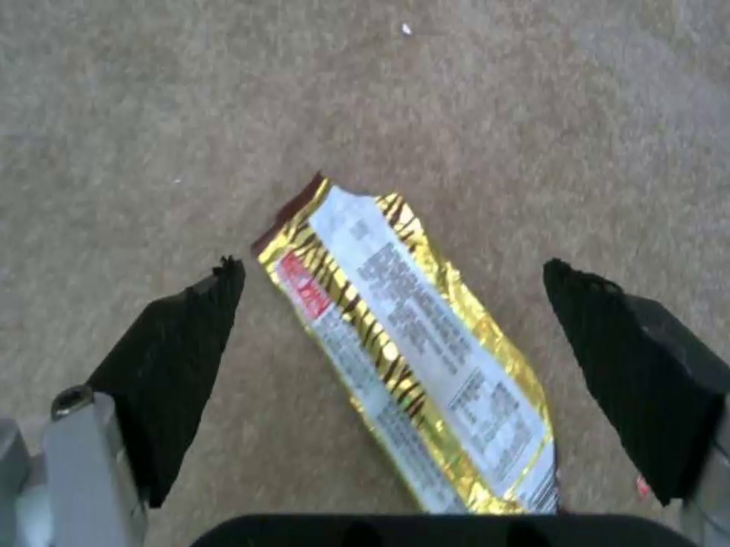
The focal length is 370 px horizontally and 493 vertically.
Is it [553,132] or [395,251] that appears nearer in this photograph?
[395,251]

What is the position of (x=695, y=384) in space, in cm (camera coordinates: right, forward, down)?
(6.4, 7.1, 1.6)

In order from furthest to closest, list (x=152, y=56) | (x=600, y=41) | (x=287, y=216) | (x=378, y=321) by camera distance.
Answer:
(x=600, y=41)
(x=152, y=56)
(x=287, y=216)
(x=378, y=321)

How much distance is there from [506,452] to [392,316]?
6.7 cm

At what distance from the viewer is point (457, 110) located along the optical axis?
24.4cm

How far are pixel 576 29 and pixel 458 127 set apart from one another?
4.56 inches

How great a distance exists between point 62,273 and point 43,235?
2.0cm

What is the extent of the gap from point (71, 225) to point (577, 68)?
0.33 metres

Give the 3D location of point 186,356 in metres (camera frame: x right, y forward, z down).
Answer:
(-0.043, 0.090, 0.015)

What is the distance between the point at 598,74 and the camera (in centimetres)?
26.2

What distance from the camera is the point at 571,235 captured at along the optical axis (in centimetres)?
22.6

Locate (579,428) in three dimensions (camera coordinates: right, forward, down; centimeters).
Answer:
(11.2, 19.2, 6.0)

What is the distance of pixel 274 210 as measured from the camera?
211mm

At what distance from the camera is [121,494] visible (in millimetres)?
61

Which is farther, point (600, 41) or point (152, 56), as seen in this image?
point (600, 41)

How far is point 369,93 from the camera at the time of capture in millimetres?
240

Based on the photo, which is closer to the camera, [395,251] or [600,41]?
[395,251]

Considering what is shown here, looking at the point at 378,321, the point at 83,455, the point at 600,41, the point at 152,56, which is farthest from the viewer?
the point at 600,41

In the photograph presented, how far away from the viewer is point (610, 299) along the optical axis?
0.09 m

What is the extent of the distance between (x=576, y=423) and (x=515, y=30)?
20.2cm

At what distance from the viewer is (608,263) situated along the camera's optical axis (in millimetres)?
223

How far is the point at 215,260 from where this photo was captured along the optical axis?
199mm

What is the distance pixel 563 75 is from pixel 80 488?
0.989 ft
